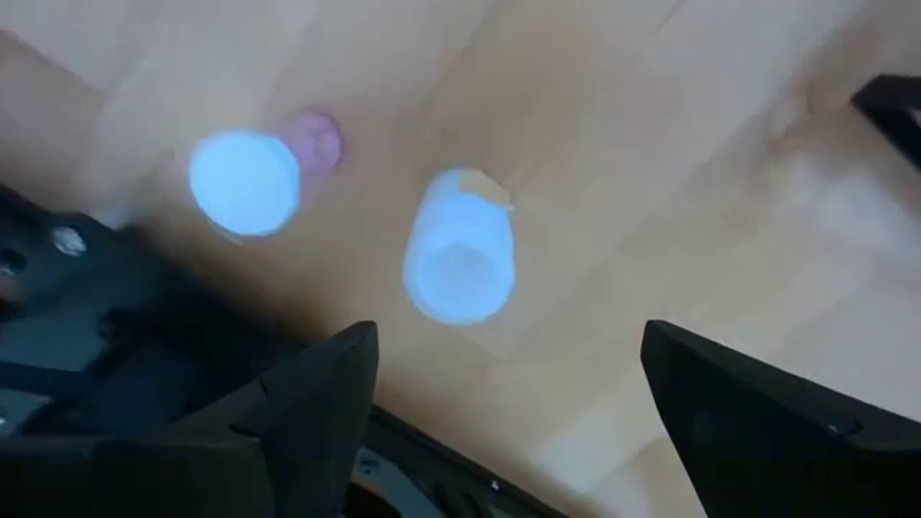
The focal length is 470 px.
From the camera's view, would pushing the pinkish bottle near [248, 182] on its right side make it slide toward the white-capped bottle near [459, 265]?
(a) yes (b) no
(b) no
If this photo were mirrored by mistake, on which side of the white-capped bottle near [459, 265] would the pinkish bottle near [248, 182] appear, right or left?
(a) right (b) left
(a) right
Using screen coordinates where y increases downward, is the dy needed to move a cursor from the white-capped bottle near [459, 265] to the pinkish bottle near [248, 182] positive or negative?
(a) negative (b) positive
(a) negative
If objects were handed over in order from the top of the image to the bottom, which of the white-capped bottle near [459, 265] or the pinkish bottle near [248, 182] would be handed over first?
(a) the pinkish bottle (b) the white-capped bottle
(a) the pinkish bottle
